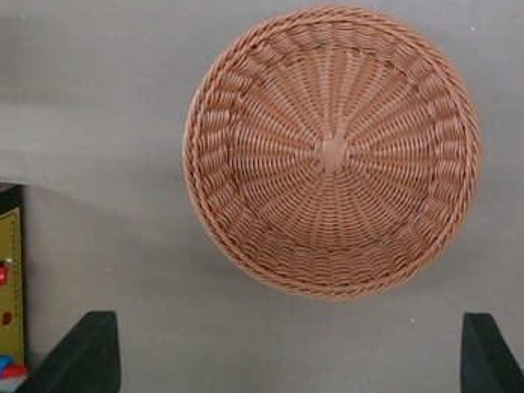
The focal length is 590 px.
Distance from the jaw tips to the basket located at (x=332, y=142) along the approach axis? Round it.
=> 0.45 m from the fingertips.
